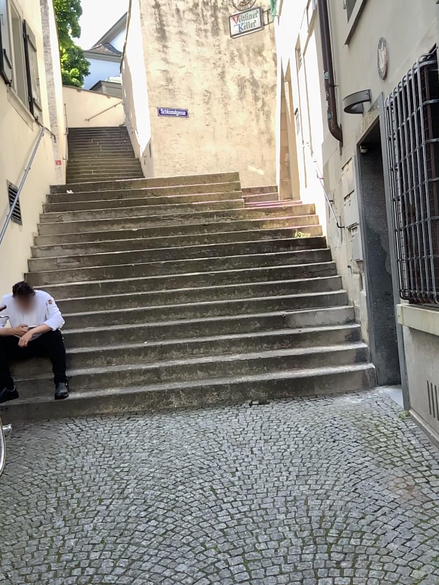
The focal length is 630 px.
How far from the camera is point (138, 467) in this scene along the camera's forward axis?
399 centimetres

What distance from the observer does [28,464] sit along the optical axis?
13.8 ft

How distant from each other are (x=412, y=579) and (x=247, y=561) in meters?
0.70

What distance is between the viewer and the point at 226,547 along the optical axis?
9.44 feet

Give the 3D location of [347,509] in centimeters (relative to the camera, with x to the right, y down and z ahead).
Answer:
(64, 109, 313)

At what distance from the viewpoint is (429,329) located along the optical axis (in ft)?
11.7

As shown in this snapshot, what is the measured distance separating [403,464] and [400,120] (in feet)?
6.60

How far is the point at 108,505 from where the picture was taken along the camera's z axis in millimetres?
3457

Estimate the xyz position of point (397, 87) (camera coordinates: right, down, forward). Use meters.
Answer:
(1.06, -1.22, 3.75)

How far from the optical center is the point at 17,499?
143 inches

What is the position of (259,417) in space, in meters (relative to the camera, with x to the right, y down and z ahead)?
(0.31, 0.97, 4.87)

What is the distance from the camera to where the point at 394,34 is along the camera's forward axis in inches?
155

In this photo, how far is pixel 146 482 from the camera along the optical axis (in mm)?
3743

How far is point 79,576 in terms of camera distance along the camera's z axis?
9.01ft
